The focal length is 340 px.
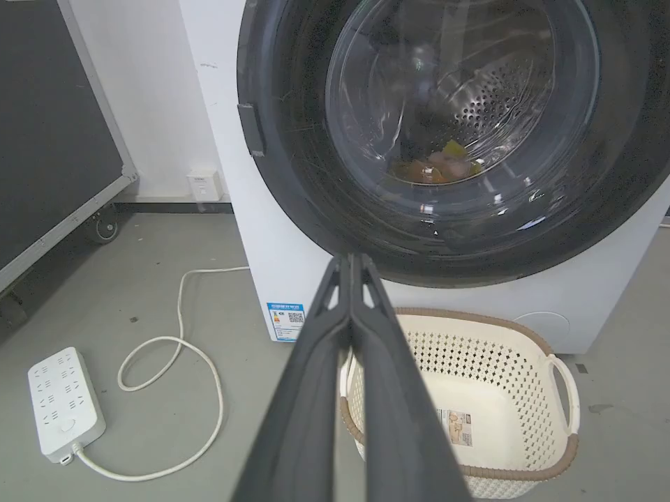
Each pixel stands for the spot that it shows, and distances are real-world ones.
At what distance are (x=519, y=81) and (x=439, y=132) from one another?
109mm

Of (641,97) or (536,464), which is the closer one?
(641,97)

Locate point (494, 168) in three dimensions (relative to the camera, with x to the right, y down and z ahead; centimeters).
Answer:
(21.8, -11.3, 45.2)

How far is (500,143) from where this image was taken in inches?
17.05

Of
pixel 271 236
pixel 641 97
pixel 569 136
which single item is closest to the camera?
pixel 641 97

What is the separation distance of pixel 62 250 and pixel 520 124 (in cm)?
134.0

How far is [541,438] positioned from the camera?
1.512ft

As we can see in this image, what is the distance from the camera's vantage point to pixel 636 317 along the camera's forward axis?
0.69 meters

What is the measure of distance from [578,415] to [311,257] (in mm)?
418

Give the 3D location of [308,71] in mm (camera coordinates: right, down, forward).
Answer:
(-31, -205, 385)

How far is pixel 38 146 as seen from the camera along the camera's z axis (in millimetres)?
834

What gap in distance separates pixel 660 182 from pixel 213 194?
1.13 m

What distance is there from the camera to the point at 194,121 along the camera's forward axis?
1.03 m

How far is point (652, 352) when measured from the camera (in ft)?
2.05

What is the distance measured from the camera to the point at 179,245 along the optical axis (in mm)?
1091

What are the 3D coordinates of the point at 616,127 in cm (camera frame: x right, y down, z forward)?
(30.5, -13.4, 34.0)

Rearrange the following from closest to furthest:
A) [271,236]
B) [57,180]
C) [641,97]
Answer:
[641,97] < [271,236] < [57,180]

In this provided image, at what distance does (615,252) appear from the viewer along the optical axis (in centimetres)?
46.6

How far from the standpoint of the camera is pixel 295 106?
1.316 ft

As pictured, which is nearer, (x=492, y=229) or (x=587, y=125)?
(x=587, y=125)

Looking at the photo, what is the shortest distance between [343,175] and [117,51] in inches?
35.12

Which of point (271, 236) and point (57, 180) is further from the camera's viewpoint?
point (57, 180)

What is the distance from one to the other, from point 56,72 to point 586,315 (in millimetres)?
1308
